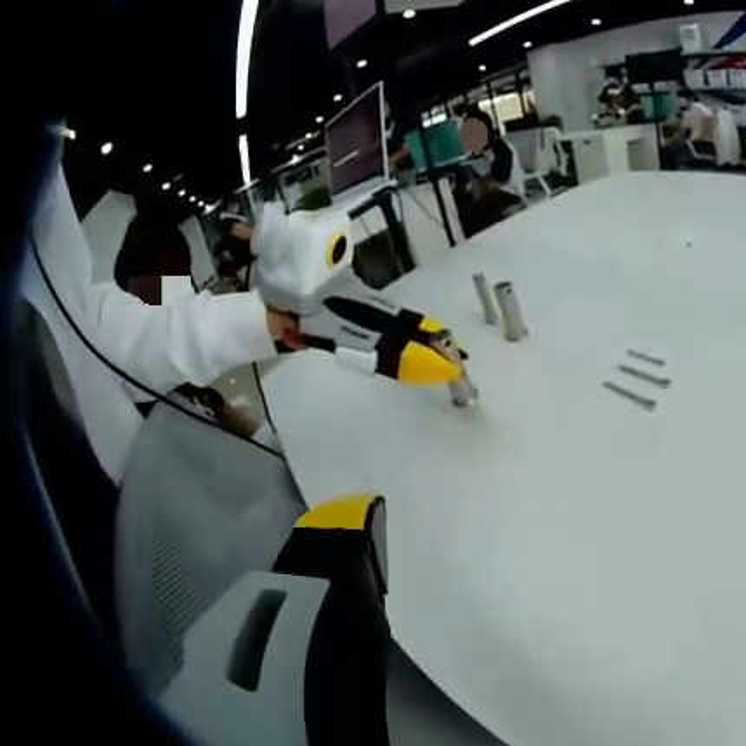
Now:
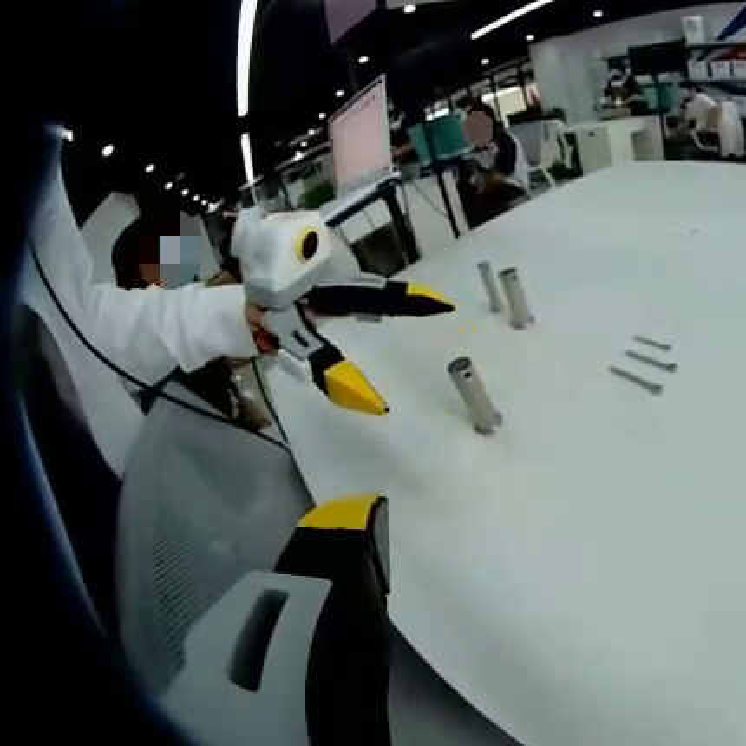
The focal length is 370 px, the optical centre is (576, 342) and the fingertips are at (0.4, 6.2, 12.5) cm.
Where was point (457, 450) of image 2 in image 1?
[452, 458]
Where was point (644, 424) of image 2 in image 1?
[637, 437]
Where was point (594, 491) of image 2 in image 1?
[588, 503]
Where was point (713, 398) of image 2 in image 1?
[706, 412]
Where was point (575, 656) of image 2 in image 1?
[569, 661]
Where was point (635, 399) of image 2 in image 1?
[629, 414]
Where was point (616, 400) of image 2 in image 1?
[609, 414]
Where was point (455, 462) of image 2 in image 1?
[450, 470]
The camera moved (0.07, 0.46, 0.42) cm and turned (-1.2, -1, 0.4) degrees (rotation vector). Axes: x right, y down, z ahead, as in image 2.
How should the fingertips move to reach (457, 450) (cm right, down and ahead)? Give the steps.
In image 1: (452, 458)
Lens distortion: small
With the camera's turn undone = (452, 458) rotated by (1.2, 1, -0.4) degrees = (461, 450)
Disparity in x = 461 - 457 = 4 px, too small to triangulate
Estimated depth ≈ 27.3 cm
Right of the camera ≈ -9.5 cm
Down from the camera ≈ 8.6 cm
Offset = (right, down, depth) - fingertips = (-9.5, 8.6, 27.3) - (0.4, 6.2, 12.5) = (-9.9, 2.4, 14.8) cm
Would the fingertips close on that exact spot? no
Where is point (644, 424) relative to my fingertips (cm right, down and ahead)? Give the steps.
In image 1: (637, 437)
Lens distortion: small
With the camera's turn undone = (637, 437) rotated by (1.2, 1, -0.4) degrees = (644, 429)
Disparity in y = 429 - 424 = 5 px, too small to triangulate
Estimated depth ≈ 26.2 cm
Right of the camera ≈ 4.9 cm
Down from the camera ≈ 6.0 cm
Offset = (right, down, depth) - fingertips = (4.9, 6.0, 26.2) - (0.4, 6.2, 12.5) = (4.5, -0.2, 13.7) cm
Would the fingertips close on that exact spot? no
